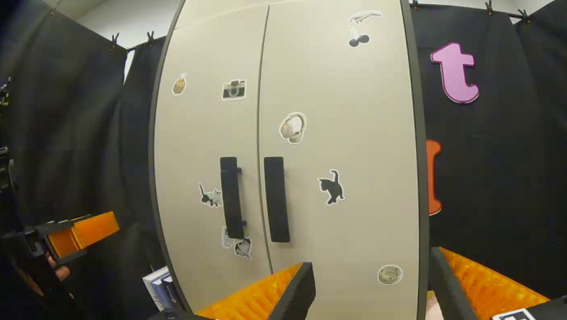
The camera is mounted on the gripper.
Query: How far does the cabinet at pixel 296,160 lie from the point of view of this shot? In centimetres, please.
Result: 46.0 cm
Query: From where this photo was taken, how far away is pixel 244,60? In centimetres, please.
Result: 49.2 cm
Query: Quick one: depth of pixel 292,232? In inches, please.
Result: 18.4 in
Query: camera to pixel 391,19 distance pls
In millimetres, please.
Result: 399 mm
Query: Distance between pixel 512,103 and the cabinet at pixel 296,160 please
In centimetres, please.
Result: 94.2 cm
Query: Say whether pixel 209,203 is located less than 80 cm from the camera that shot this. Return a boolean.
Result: True
